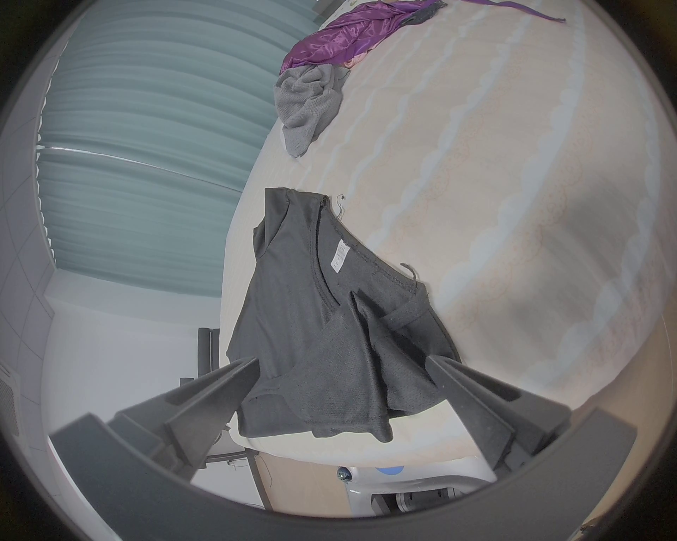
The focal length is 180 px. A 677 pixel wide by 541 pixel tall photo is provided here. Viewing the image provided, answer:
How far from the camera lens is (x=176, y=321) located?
5.781 feet

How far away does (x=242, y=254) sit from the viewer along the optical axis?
627mm

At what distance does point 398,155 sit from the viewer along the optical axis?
0.156 m

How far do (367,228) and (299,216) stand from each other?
15.6 cm

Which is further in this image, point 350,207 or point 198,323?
point 198,323

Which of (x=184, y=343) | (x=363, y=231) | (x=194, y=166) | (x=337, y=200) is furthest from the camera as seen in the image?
(x=184, y=343)

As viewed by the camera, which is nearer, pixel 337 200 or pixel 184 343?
pixel 337 200

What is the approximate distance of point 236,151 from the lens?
1160 mm

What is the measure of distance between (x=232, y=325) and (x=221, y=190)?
4.288 feet

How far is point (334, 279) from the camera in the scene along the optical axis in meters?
0.198

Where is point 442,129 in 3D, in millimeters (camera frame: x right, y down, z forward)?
(91, -124, 121)

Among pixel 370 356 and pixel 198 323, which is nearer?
pixel 370 356

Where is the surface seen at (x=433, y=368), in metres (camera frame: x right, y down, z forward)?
(0.049, 0.050, 0.080)

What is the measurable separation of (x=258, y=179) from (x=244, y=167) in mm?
823

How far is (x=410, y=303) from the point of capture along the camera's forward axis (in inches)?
4.73

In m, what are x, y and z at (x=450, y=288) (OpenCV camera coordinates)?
(0.073, 0.012, 0.107)

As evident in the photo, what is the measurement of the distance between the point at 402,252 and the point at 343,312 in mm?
72

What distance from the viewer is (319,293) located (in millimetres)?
209

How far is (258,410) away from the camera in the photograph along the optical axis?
0.294m

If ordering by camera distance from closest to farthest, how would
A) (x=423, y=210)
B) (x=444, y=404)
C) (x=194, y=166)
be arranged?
(x=444, y=404) → (x=423, y=210) → (x=194, y=166)

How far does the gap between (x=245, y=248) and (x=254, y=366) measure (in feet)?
1.998

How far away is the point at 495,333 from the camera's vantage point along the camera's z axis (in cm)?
8.0

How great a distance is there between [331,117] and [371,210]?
9.69 inches
